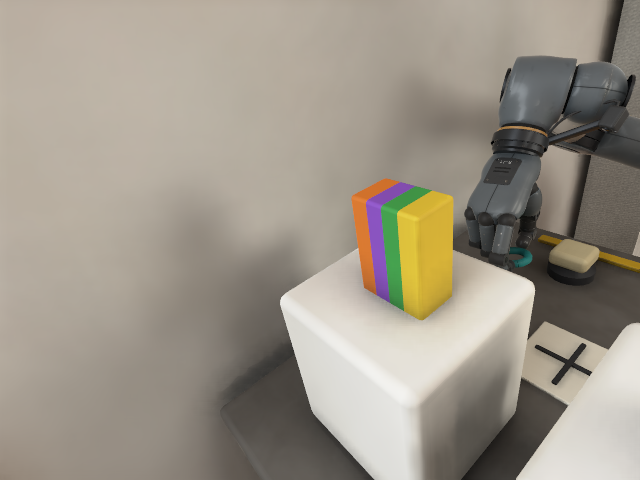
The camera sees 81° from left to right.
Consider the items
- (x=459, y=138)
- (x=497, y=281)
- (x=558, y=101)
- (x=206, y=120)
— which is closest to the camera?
(x=497, y=281)

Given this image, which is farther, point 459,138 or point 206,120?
point 459,138

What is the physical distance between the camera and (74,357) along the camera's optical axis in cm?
37.0

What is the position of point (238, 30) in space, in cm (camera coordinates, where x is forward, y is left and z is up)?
(36.7, 8.0, 20.5)

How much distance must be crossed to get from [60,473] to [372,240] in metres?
0.42

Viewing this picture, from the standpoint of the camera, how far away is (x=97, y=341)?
0.38 meters

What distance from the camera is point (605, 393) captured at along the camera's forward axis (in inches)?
8.47

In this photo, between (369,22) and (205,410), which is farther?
(205,410)

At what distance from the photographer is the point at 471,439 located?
0.32m

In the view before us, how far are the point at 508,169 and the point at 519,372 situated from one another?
0.789 ft

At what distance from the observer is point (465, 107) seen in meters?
0.64

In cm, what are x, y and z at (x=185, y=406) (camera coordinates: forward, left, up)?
(47.3, 16.9, -21.0)

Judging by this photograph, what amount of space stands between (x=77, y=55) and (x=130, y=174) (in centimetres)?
10.1

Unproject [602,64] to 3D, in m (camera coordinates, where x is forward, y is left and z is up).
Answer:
(0.431, -0.325, 0.202)

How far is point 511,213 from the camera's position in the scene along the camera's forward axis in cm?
43.7

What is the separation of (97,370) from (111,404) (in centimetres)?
5.0

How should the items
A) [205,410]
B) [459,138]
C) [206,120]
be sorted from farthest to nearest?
[459,138], [205,410], [206,120]

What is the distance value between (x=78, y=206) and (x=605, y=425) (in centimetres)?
40.9

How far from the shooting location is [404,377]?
0.25m

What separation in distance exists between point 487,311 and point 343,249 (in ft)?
0.97

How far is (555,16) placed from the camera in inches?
28.45

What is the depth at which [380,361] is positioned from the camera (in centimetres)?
26.1

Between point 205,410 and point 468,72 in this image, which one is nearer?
point 205,410
